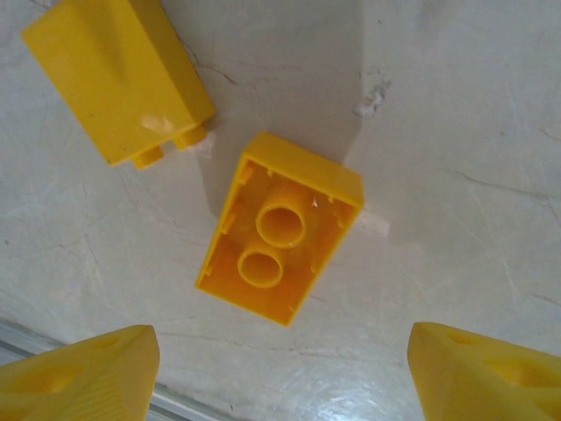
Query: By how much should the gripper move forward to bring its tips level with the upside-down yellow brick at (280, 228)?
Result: 16 mm
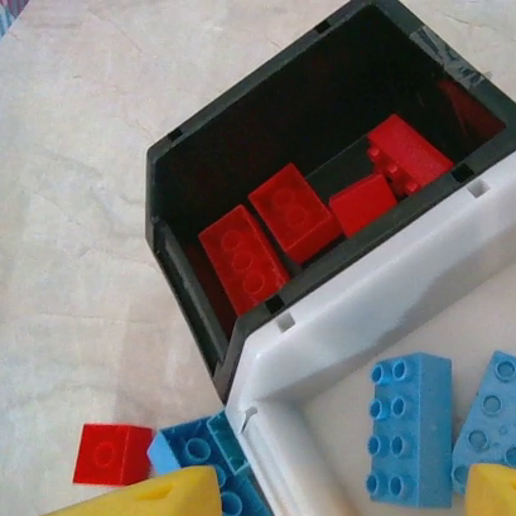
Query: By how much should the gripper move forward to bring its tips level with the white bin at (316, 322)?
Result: 101 mm
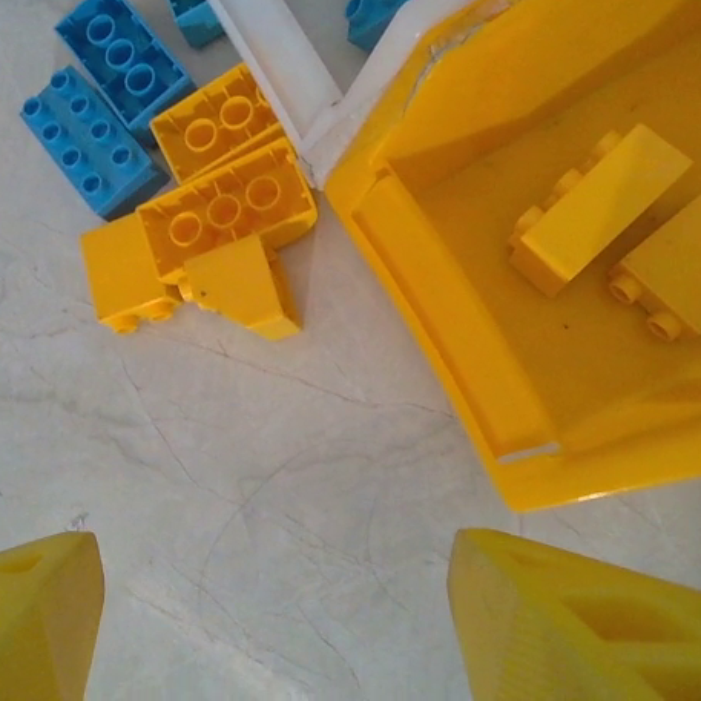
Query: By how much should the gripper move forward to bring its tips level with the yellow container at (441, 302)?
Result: 98 mm
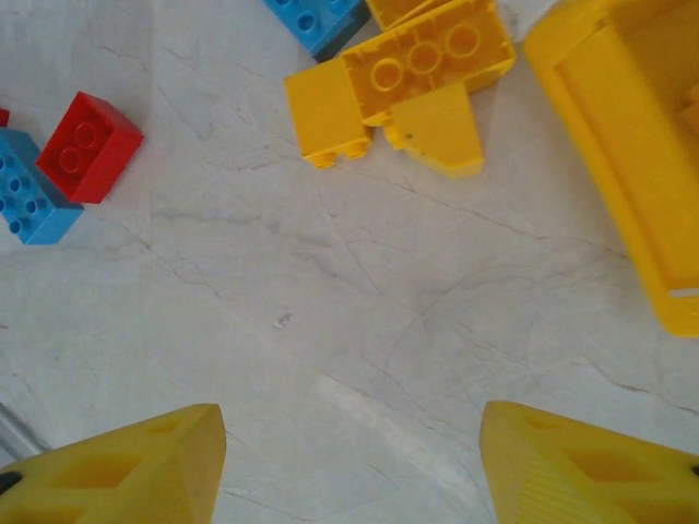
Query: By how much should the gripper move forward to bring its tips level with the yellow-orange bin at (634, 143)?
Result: 76 mm
